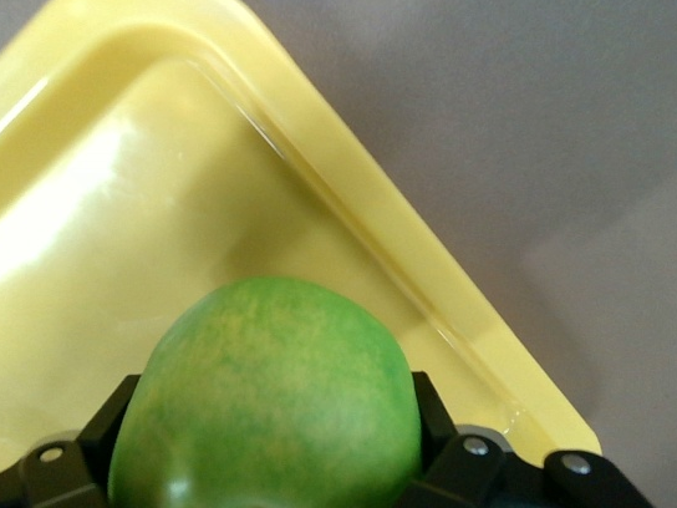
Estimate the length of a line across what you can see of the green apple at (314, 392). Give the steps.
Physical size ≈ 6.9 cm
Endpoints: (135, 392), (413, 392)
Size in pixels = 413 - 135 = 278 px
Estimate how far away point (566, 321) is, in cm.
19.8
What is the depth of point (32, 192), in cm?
15.7
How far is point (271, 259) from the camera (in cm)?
17.2
